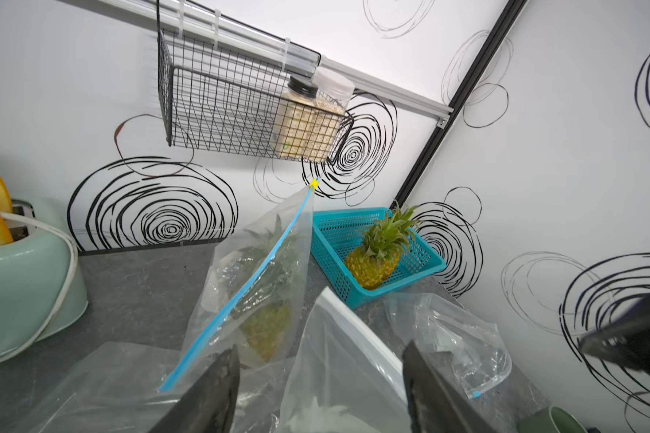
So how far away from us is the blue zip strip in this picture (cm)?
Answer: The blue zip strip sits 22.7cm from the camera.
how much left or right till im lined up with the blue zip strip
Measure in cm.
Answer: The TCP must translate sideways to align with the blue zip strip, by 11.2cm to the left.
